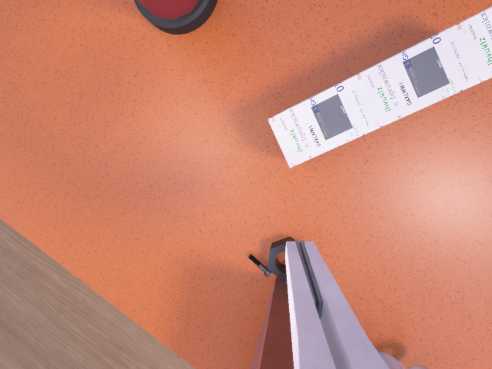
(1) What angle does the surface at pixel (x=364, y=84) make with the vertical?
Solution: 90 deg.
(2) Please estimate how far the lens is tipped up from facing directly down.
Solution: 13 deg.
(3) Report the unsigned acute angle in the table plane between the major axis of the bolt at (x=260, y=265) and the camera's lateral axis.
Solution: 40 deg.
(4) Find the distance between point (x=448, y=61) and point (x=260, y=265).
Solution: 0.241 m.
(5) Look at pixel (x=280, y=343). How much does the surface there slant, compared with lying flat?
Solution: 90 deg.
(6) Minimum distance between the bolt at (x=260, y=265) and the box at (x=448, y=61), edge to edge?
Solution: 0.112 m.
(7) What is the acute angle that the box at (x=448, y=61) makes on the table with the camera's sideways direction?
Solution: 25 deg.
